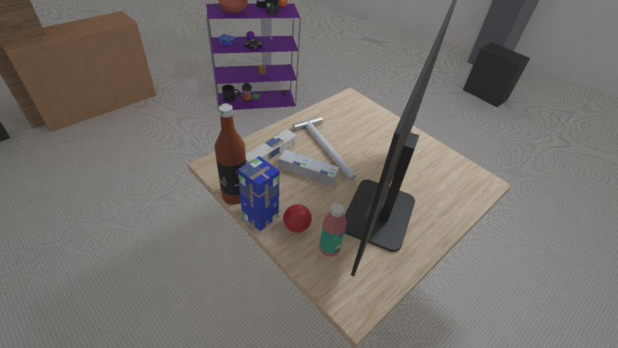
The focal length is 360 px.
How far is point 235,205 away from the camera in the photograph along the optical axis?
3.313ft

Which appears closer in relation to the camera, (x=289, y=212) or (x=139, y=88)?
(x=289, y=212)

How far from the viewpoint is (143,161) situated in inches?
82.95

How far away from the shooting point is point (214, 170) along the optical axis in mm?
1098

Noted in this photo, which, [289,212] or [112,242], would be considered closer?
[289,212]

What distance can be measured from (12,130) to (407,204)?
244.2 centimetres

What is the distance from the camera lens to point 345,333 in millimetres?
785

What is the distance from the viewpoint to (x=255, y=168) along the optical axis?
862mm

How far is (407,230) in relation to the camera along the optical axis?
0.991 m

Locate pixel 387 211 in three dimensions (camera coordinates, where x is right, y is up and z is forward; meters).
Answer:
(0.212, -0.101, 0.965)

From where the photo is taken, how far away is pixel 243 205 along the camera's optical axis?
3.083 ft

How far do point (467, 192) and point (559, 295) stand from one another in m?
1.032

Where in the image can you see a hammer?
[324, 144]

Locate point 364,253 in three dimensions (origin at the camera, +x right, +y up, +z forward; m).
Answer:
(0.143, -0.204, 0.931)

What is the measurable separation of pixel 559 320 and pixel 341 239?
1356 millimetres

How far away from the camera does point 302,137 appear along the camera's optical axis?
1.242 m

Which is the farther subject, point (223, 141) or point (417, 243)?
point (417, 243)

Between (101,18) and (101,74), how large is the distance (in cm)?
33.0

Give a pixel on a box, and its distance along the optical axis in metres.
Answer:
(259,192), 0.847 metres
